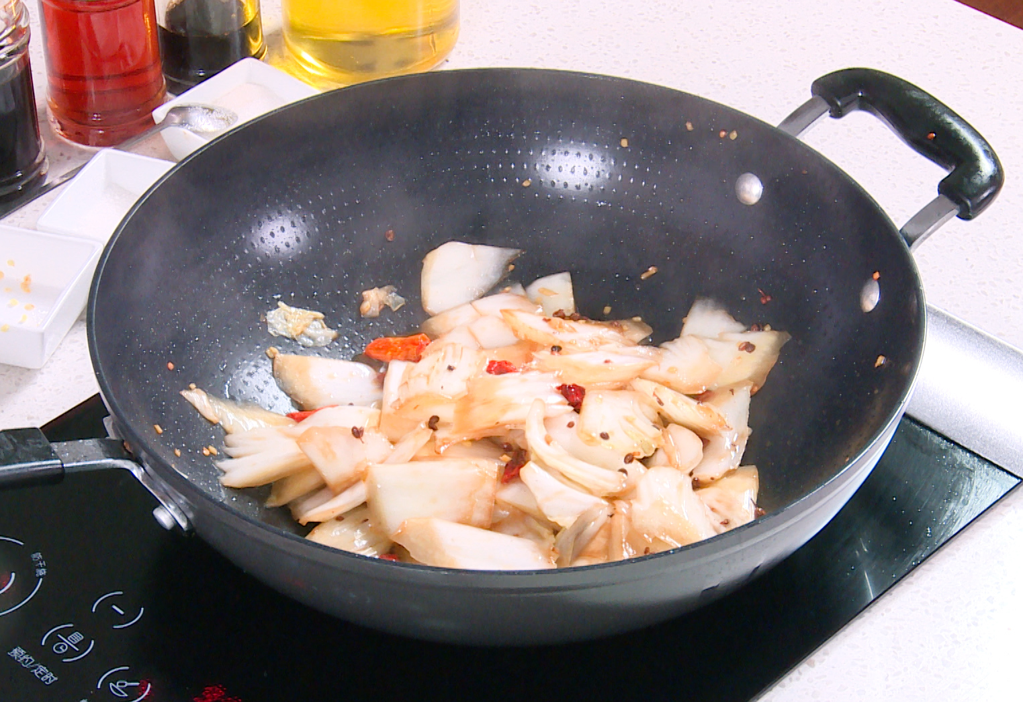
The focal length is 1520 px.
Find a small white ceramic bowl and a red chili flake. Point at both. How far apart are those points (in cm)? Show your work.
Small white ceramic bowl: at (234, 95), depth ≈ 75.0 cm
Red chili flake: at (398, 348), depth ≈ 67.0 cm
Gap in the image plane ≈ 15.2 cm
Depth gap = 75.0 - 67.0 = 8.0 cm
Straight-line distance = √(gap in the image plane² + depth gap²) = √(15.2² + 8.0²) = 17.2 cm
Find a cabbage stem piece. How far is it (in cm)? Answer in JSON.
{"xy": [467, 547], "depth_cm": 53.8}
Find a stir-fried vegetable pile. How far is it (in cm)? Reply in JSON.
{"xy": [510, 430], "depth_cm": 60.8}
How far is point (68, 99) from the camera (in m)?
0.719
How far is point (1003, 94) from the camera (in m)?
0.815
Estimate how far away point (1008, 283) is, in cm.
70.1
